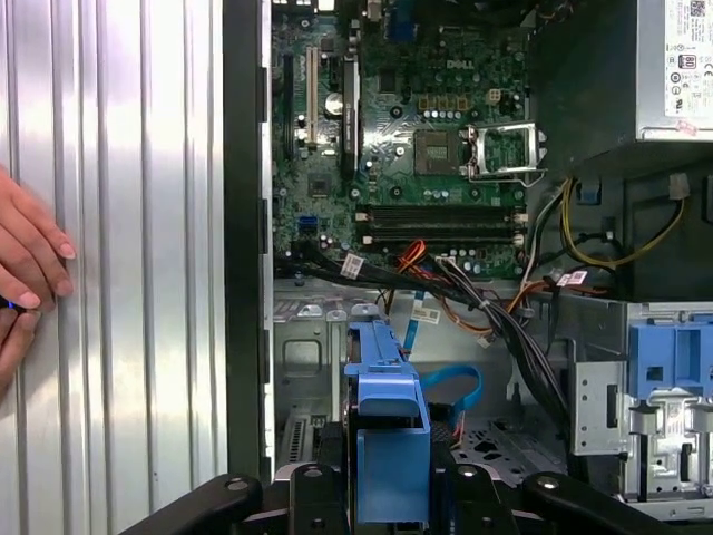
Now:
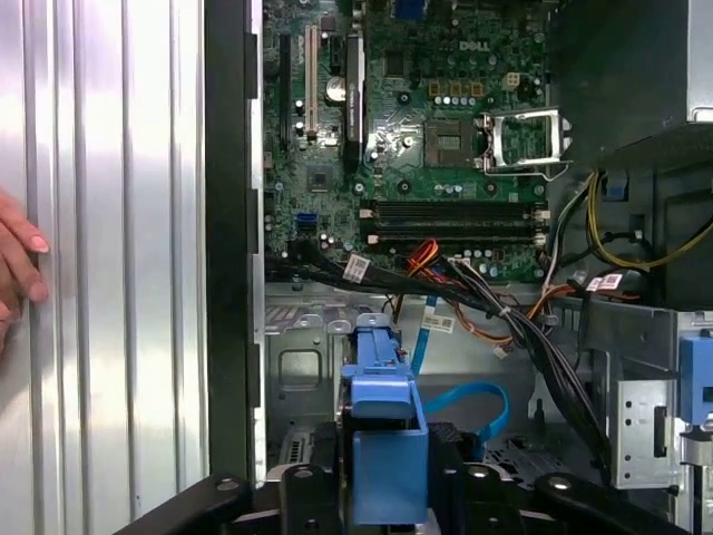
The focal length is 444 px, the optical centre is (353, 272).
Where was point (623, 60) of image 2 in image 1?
[588, 82]
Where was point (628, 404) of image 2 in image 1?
[585, 382]
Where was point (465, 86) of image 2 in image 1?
[451, 101]
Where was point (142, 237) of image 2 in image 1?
[158, 238]
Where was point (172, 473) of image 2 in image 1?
[186, 451]
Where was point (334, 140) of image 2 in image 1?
[333, 151]
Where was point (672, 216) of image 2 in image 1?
[639, 219]
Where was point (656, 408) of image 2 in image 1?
[609, 386]
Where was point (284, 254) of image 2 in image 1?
[288, 253]
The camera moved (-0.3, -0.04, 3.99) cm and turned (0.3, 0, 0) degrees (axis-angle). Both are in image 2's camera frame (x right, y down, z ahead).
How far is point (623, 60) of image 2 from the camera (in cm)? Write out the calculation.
Same point in image 1: (588, 82)
Lens distortion: small
Without the rotation = (588, 82) rotated by (-0.3, 0, 0) degrees = (587, 85)
Parallax in x = 587 − 623 = -36 px
Pixels from centre = 587 − 353 = 234 px
Depth = (focal length × move right − pixels from centre × move ahead) / parallax = (444 × (-0.3) − 234 × 3.99) / (-36) = (-133.2 − 933.66) / (-36) = -1066.86 / (-36) = 29.6 cm
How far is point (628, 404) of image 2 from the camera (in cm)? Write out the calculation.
Same point in image 1: (585, 382)
Lens distortion: small
Without the rotation = (585, 382) rotated by (-0.3, 0, 0) degrees = (585, 384)
Parallax in x = 585 − 628 = -43 px
Pixels from centre = 585 − 353 = 232 px
Depth = (focal length × move right − pixels from centre × move ahead) / parallax = (444 × (-0.3) − 232 × 3.99) / (-43) = (-133.2 − 925.68) / (-43) = -1058.88 / (-43) = 24.6 cm
